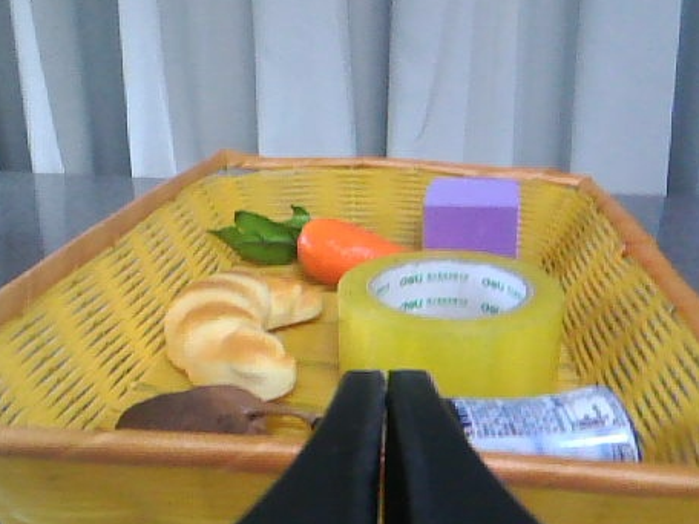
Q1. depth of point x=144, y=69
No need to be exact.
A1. 76 cm

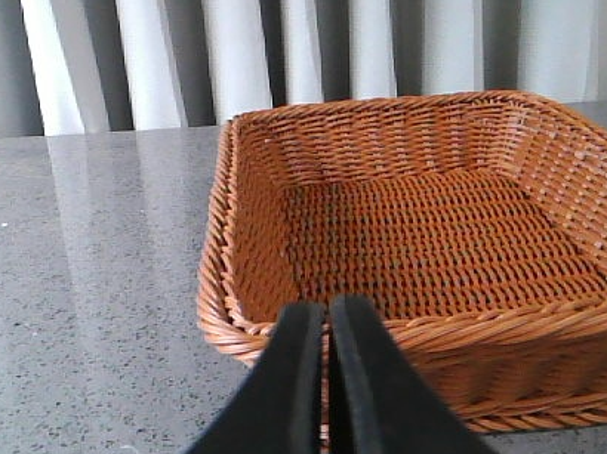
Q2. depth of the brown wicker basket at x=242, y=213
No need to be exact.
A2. 37 cm

